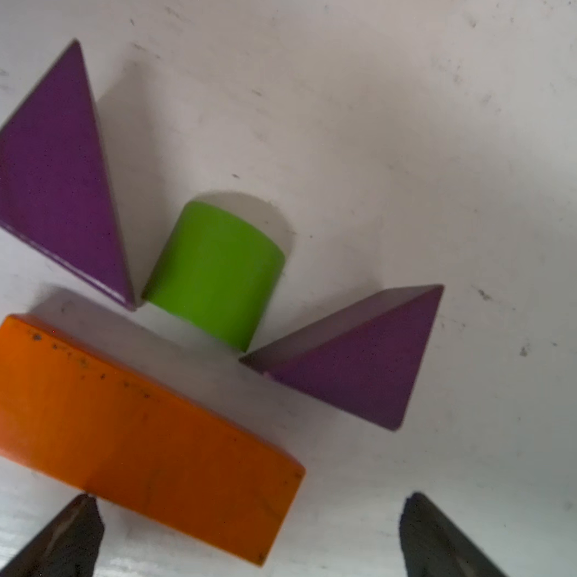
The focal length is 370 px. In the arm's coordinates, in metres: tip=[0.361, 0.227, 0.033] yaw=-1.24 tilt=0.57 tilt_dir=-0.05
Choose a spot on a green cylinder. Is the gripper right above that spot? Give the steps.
Green cylinder: pixel (215, 271)
Spot straight below the gripper: (246, 501)
Gap right in the picture ≈ -0.010 m
Gap up in the picture ≈ 0.060 m
Picture right, in the arm's axes = (cos(yaw), sin(yaw)) = (cos(-1.24), sin(-1.24)) = (0.325, -0.946)
Picture up, in the arm's axes = (-sin(yaw), cos(yaw)) = (0.946, 0.325)
Move = gap right * picture right + gap up * picture up = -0.010 * (0.325, -0.946) + 0.060 * (0.946, 0.325) = (0.054, 0.029) m
New position = tip + move = (0.361, 0.227) + (0.054, 0.029) = (0.415, 0.256) m
Length of the move = sqrt(0.054^2 + 0.029^2) = 0.061 m
Lined up (within 0.02 m)? 0.061 >= 0.02, so no
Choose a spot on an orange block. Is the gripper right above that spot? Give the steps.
Orange block: pixel (122, 434)
Spot straight below the gripper: (246, 501)
Gap right in the picture ≈ -0.033 m
Gap up in the picture ≈ 0.020 m
Picture right, in the arm's axes = (cos(yaw), sin(yaw)) = (cos(-1.24), sin(-1.24)) = (0.325, -0.946)
Picture up, in the arm's axes = (-sin(yaw), cos(yaw)) = (0.946, 0.325)
Move = gap right * picture right + gap up * picture up = -0.033 * (0.325, -0.946) + 0.020 * (0.946, 0.325) = (0.008, 0.038) m
New position = tip + move = (0.361, 0.227) + (0.008, 0.038) = (0.369, 0.265) m
Length of the move = sqrt(0.008^2 + 0.038^2) = 0.039 m
Lined up (within 0.02 m)? 0.039 >= 0.02, so no
